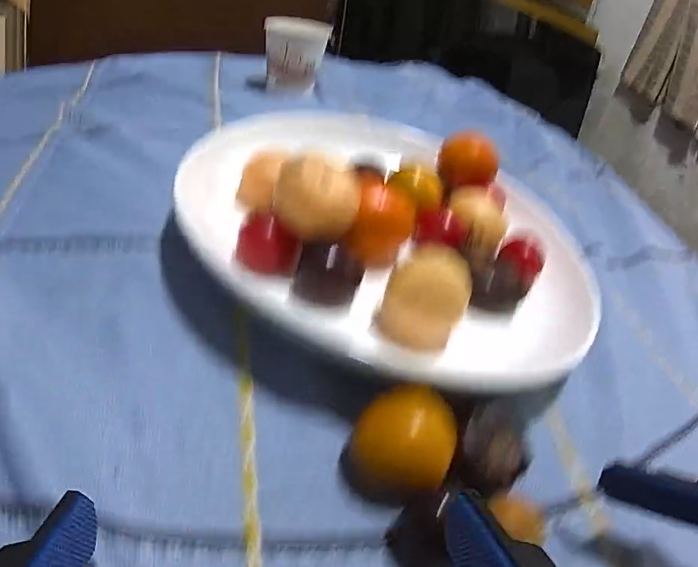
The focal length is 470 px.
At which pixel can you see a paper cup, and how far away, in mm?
(295, 53), 459 mm

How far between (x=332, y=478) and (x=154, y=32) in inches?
50.72

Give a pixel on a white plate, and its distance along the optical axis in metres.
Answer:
[543,342], 0.244 metres

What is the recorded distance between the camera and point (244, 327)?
0.21 meters

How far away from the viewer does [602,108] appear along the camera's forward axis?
1562mm

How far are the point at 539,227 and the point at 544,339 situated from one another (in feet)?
0.36

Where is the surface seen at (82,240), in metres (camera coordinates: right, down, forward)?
(-0.150, -0.030, 0.238)

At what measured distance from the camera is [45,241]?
23.1 cm

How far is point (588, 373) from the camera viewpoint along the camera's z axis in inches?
9.97

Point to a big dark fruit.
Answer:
[492,451]

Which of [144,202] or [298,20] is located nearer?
[144,202]

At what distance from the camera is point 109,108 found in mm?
393

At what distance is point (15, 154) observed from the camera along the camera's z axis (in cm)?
30.5

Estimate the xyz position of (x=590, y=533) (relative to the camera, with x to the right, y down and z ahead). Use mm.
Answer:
(117, 105, 171)

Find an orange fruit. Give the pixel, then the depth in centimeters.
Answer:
(402, 443), 15.1 centimeters

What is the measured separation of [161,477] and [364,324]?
0.12 m

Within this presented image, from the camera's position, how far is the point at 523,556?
0.261 ft

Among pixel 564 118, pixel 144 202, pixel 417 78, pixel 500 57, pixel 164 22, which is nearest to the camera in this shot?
pixel 144 202

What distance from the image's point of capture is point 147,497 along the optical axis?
5.50 inches

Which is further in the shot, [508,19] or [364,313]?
[508,19]

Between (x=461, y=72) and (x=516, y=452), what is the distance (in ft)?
4.71
